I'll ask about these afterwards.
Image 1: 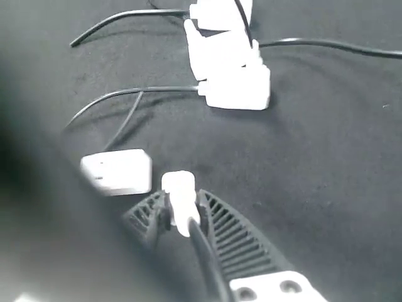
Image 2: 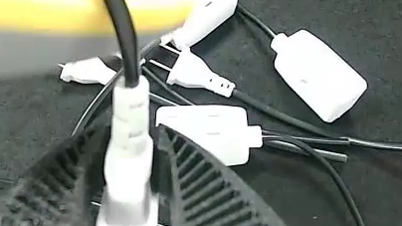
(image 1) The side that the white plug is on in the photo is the left.
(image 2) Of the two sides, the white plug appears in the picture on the right.
